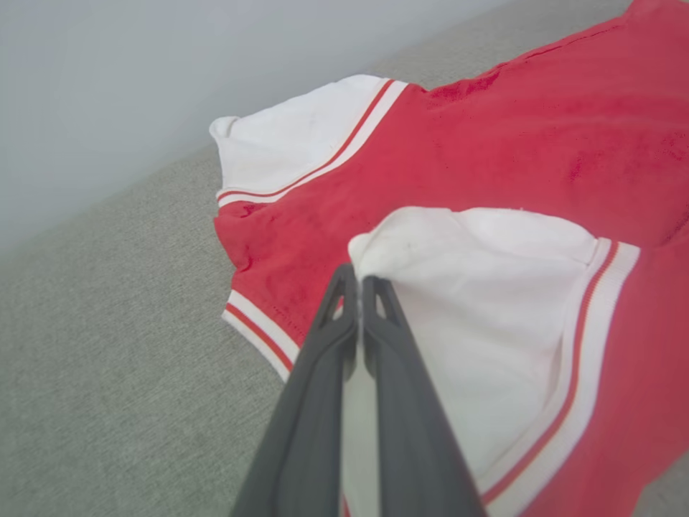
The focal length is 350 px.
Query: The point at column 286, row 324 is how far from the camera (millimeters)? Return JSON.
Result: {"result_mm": 185}
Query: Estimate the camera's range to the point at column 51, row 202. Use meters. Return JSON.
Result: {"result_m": 0.445}
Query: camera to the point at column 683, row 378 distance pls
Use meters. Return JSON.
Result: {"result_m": 0.138}
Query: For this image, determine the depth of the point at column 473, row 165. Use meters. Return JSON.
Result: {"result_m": 0.221}
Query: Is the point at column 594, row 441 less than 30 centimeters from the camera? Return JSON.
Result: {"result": true}
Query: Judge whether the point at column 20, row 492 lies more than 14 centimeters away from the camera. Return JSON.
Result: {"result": true}
